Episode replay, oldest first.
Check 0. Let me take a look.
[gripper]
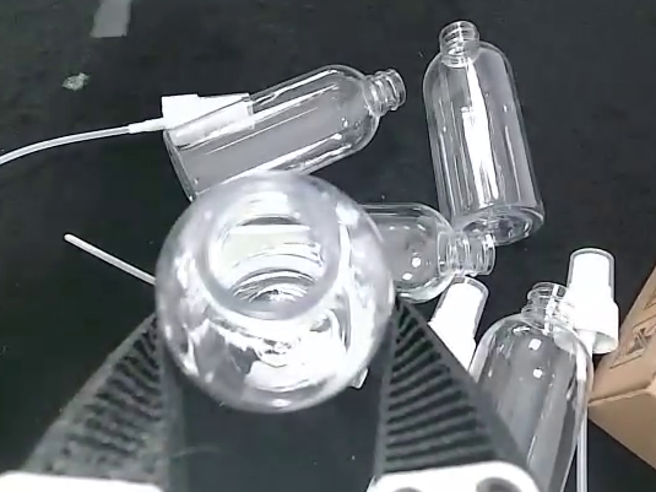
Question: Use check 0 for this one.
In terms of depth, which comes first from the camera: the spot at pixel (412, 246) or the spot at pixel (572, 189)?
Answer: The spot at pixel (412, 246)

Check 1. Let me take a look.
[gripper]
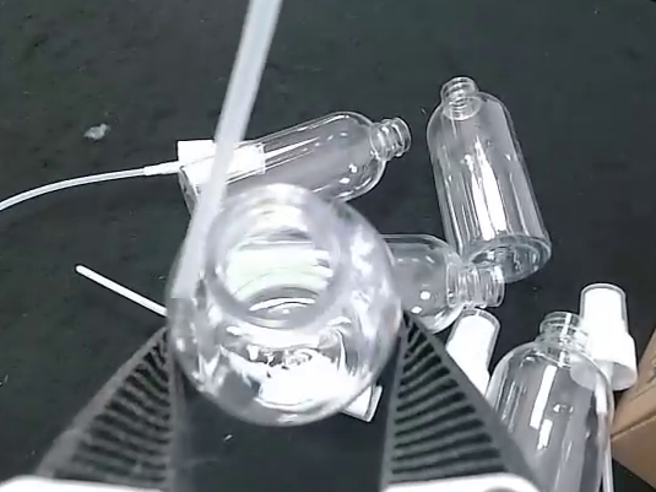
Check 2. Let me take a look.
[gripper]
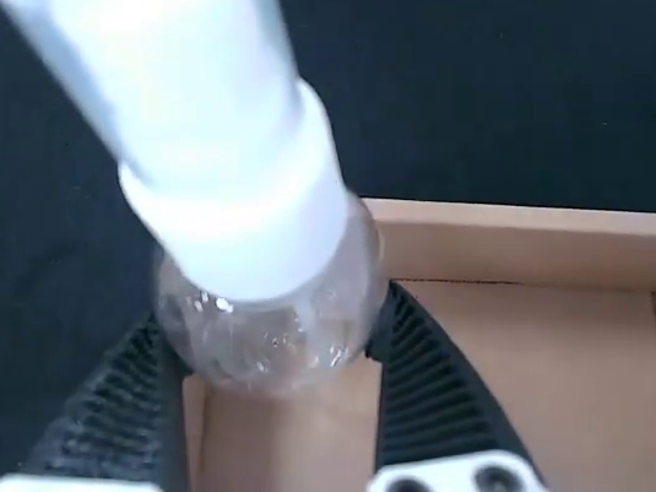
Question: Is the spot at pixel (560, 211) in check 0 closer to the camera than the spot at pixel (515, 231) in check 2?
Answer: Nope

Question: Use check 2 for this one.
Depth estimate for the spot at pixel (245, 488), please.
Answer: 168 mm

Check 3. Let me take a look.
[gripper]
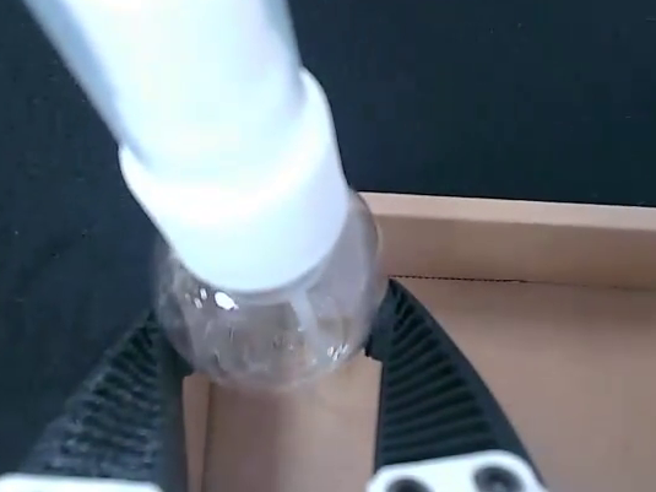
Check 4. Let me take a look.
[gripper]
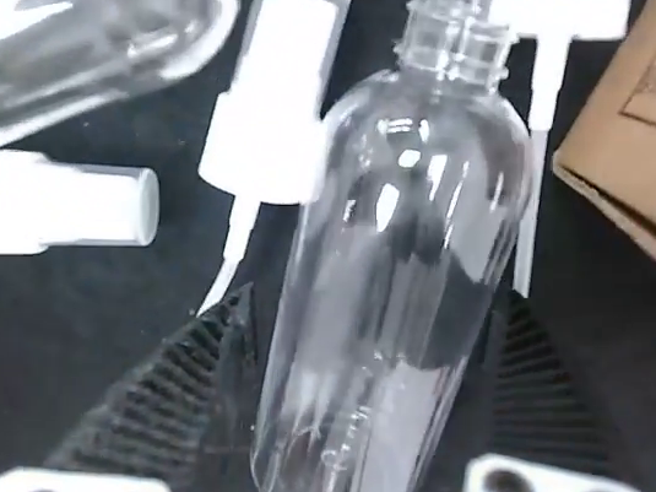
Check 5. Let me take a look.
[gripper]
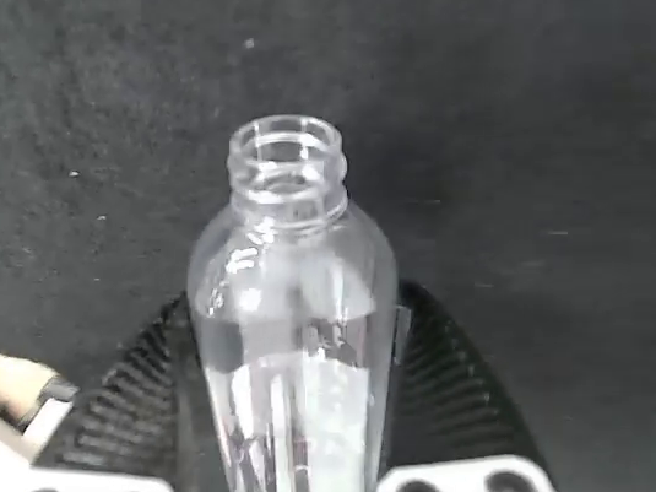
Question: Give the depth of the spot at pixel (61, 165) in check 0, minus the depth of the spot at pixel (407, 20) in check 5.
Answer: 151 mm

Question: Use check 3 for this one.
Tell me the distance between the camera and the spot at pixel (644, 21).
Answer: 221 mm

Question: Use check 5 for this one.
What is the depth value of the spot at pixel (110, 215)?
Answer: 154 mm

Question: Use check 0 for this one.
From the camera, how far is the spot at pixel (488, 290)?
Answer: 253 mm

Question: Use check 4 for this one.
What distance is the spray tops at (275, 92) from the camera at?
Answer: 111 mm

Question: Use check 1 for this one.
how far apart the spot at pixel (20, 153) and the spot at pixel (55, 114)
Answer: 28 mm

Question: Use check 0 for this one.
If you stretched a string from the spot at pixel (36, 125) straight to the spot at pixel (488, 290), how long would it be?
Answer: 229 mm

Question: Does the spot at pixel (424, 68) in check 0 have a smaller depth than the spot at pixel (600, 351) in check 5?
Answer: Nope

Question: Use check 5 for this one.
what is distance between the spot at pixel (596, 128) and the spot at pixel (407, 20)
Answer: 44 mm

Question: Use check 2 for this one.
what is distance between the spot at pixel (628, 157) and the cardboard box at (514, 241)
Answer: 88 mm

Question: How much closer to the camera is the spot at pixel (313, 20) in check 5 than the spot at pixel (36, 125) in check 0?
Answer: 156 mm

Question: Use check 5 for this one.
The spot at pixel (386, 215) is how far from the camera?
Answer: 137 mm

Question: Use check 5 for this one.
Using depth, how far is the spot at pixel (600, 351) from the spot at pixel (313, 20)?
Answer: 110 mm

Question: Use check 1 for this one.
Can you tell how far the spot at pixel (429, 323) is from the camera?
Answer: 231 mm

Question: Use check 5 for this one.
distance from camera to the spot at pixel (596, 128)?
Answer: 115 mm

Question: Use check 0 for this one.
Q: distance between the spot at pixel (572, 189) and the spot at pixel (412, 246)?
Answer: 95 mm

